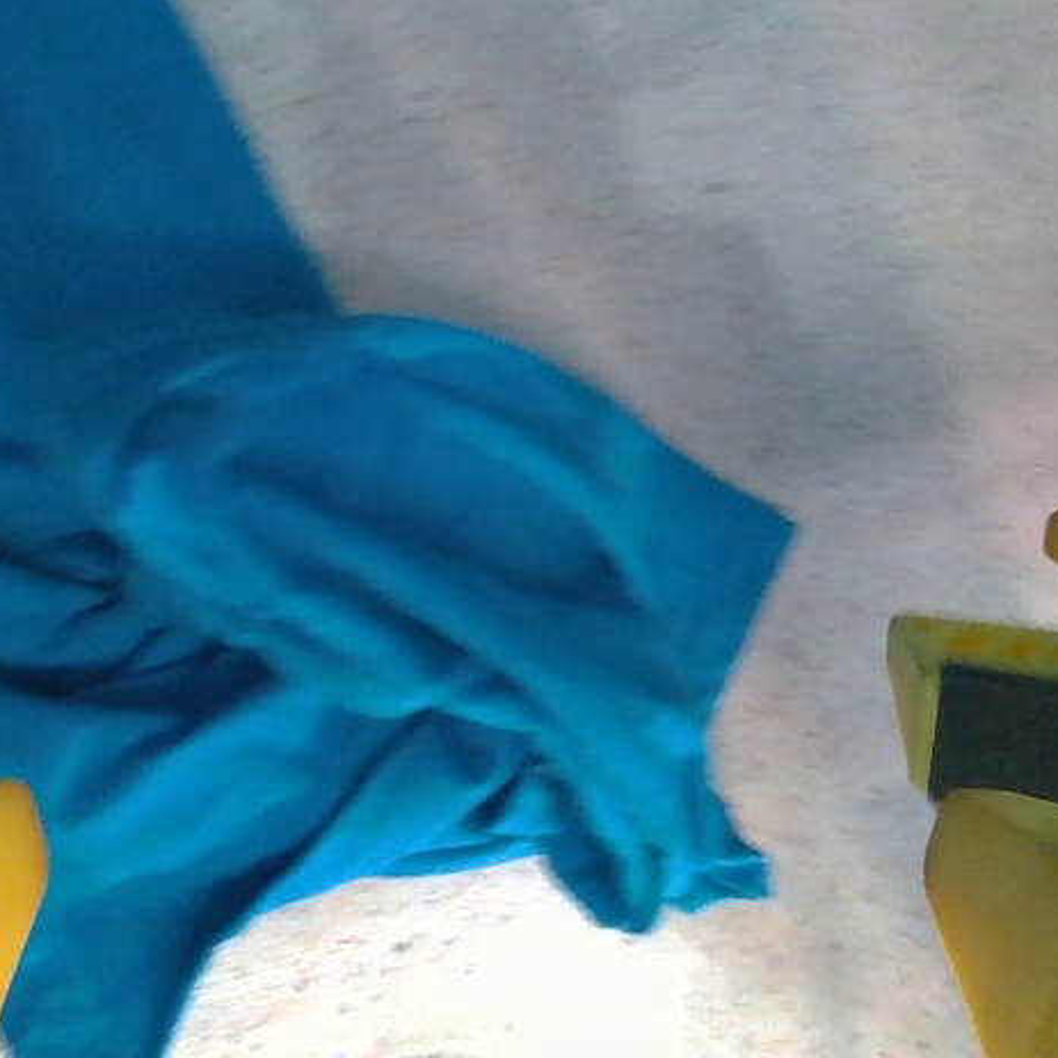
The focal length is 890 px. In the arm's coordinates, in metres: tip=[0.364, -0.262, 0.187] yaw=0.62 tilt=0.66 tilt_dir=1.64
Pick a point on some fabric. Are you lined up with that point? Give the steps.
Fabric: at (314, 599)
Spot straight below the gripper: (281, 691)
Offset right in the picture ≈ 0.002 m
Offset up in the picture ≈ 0.022 m
Picture right, in the arm's axes = (cos(yaw), sin(yaw)) = (cos(0.62), sin(0.62)) = (0.814, 0.581)
Picture up, in the arm's axes = (-sin(yaw), cos(yaw)) = (-0.581, 0.814)
Move = offset right * picture right + offset up * picture up = 0.002 * (0.814, 0.581) + 0.022 * (-0.581, 0.814) = (-0.011, 0.019) m
New position = tip + move = (0.364, -0.262) + (-0.011, 0.019) = (0.353, -0.243) m
Length of the move = sqrt((-0.011)^2 + 0.019^2) = 0.022 m
Lined up (within 0.02 m)? 0.022 >= 0.02, so no
